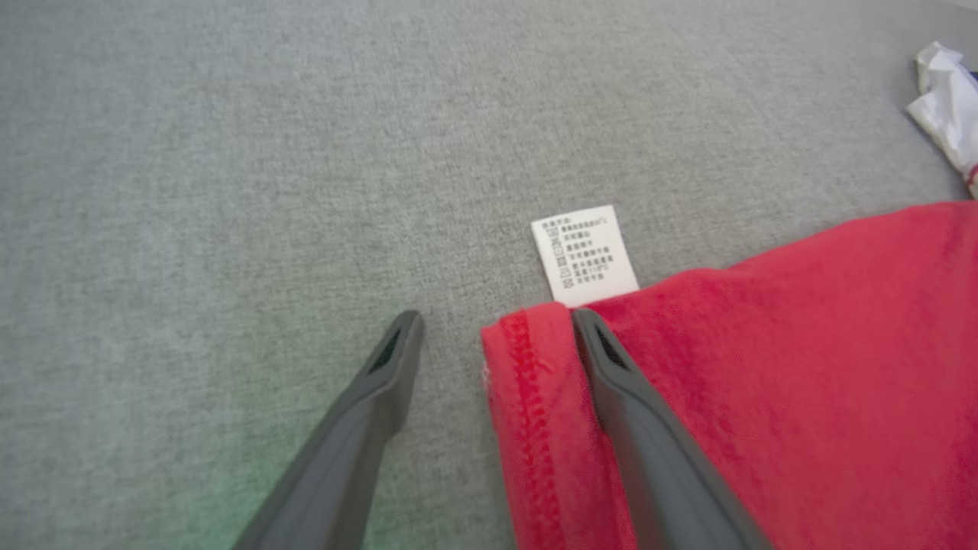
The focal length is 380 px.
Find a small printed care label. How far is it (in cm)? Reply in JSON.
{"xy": [584, 253], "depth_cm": 10.8}
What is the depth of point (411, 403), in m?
0.087
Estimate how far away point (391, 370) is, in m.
0.078
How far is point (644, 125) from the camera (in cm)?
13.4
